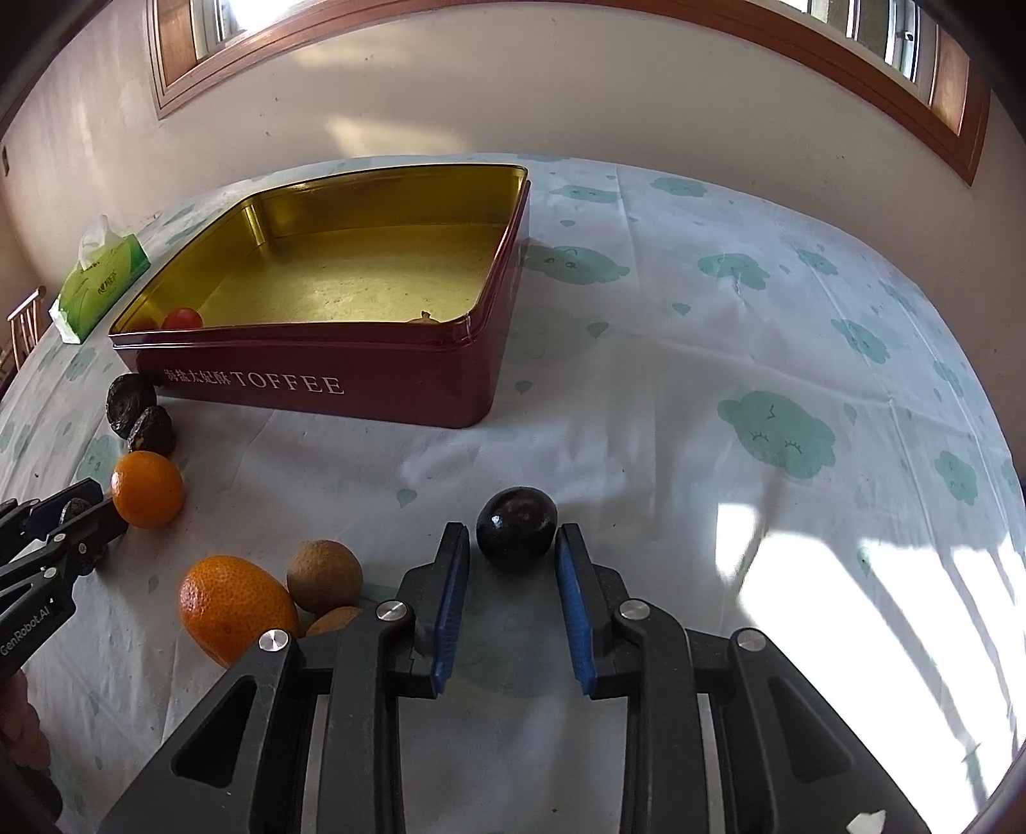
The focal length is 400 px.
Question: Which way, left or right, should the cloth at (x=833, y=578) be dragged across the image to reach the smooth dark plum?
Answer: left

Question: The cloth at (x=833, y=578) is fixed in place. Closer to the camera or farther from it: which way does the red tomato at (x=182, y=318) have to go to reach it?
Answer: closer

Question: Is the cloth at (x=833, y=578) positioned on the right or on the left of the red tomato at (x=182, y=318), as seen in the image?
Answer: right

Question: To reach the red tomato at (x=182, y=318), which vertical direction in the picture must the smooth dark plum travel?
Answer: up

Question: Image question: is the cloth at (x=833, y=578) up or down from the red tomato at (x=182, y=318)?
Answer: down

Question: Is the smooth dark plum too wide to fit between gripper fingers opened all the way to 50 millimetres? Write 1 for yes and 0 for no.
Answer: 0

